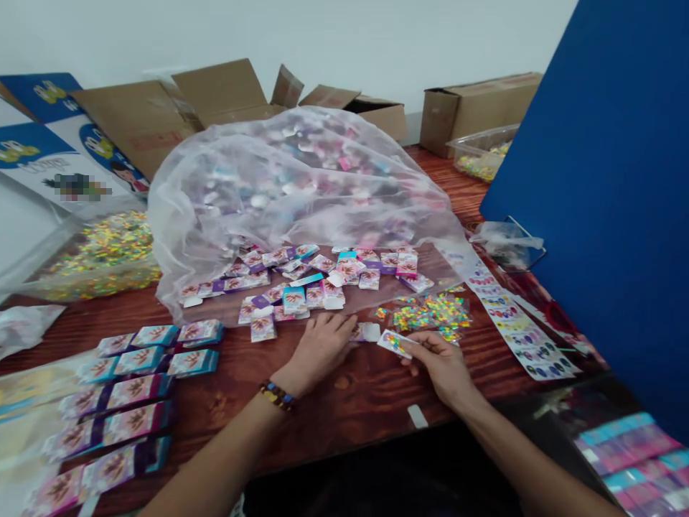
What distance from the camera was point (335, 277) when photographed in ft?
1.556

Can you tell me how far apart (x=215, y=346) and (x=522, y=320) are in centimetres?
56.3

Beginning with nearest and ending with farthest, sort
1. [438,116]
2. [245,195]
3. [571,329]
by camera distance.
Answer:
[571,329] < [245,195] < [438,116]

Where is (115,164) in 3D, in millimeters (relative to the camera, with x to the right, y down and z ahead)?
(-732, -401, 744)

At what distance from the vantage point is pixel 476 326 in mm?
393

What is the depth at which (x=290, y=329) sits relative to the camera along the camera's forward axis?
1.434 feet

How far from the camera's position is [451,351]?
0.312 metres

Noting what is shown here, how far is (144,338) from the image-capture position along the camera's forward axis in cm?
41.8

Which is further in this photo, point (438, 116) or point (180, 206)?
point (438, 116)

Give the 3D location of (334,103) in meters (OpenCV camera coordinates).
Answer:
(-0.032, -0.649, 0.708)

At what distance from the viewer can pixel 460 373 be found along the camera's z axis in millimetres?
287

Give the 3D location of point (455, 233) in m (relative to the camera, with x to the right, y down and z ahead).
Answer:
(0.256, -0.077, 0.510)

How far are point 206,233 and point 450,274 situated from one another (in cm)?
58.5

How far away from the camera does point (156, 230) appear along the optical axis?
46.4 centimetres

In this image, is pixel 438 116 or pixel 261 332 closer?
pixel 261 332

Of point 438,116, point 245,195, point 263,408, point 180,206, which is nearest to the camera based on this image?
point 263,408

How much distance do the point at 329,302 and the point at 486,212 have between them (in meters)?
0.498

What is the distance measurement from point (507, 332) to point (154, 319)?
0.710 metres

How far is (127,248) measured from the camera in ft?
2.175

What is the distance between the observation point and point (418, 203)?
62.6 cm

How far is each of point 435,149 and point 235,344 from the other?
3.771 feet

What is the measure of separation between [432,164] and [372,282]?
2.501 ft

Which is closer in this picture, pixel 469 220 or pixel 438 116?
pixel 469 220
